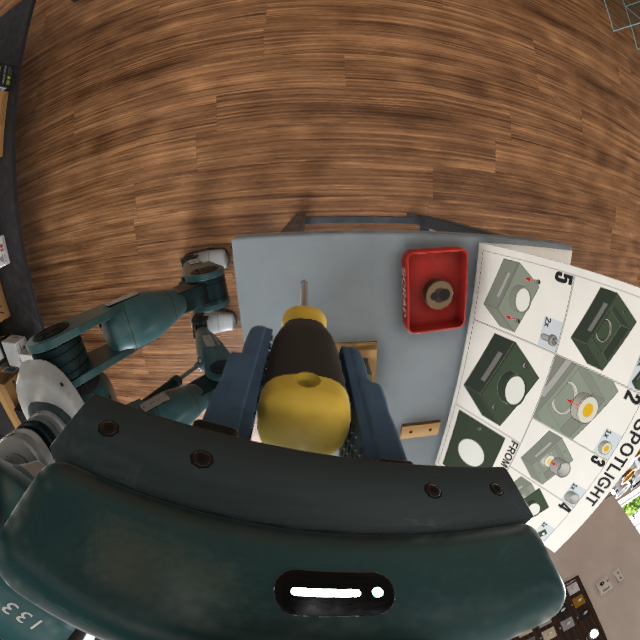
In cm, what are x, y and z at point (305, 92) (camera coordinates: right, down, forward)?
(-5.3, -83.7, 92.3)

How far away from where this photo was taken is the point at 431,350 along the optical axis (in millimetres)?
435

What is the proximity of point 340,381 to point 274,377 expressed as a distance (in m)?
0.023

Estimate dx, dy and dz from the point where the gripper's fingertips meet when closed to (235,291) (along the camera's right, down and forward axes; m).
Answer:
(-0.335, -0.133, 1.070)

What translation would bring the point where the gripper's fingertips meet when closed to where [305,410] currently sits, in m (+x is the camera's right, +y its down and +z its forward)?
(0.004, 0.010, -0.061)

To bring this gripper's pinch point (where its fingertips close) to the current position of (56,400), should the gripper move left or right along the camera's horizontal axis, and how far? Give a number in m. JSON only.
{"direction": "left", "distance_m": 0.438}

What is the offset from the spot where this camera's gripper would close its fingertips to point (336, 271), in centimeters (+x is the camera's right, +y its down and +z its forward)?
(2.9, -7.8, 23.4)

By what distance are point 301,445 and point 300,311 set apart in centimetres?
8.9

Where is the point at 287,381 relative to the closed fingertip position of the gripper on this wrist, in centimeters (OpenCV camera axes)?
(-0.2, 0.3, -5.3)

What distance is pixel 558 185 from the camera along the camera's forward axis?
41.15 inches

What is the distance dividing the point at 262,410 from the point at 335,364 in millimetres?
35

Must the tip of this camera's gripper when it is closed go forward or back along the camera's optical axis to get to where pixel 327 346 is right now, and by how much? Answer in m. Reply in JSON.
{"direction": "back", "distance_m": 0.023}

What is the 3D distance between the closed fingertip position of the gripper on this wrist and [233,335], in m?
1.205

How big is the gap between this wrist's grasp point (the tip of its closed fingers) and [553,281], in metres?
0.319

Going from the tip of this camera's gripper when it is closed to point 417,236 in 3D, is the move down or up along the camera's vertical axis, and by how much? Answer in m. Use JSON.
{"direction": "up", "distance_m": 0.123}

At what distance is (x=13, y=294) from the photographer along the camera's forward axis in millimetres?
904

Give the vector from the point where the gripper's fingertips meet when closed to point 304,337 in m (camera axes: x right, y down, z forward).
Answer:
(0.002, -0.009, -0.020)

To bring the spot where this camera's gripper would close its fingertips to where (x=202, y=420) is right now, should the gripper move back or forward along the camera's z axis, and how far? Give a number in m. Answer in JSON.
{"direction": "back", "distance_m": 0.078}

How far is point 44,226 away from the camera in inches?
41.16

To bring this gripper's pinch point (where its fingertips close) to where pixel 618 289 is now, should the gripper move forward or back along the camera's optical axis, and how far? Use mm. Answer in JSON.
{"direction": "forward", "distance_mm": 66}
